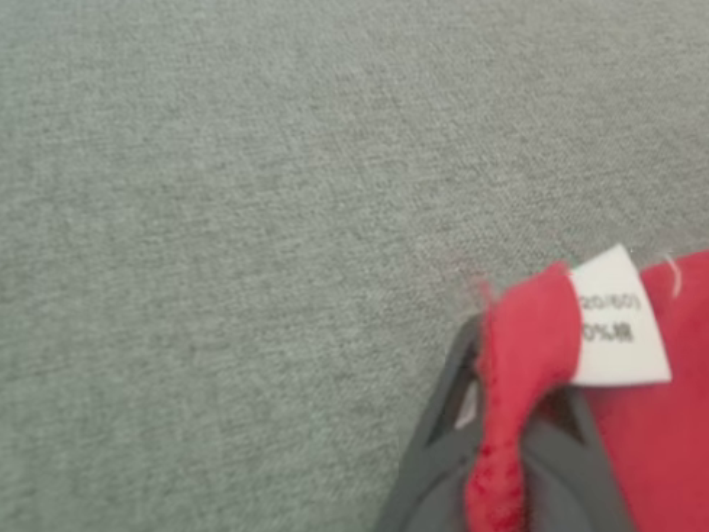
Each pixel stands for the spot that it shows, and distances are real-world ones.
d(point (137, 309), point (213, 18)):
10.9 cm.
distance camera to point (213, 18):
21.0 cm.
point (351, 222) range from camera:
15.1 cm.
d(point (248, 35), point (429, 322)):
11.0 cm.
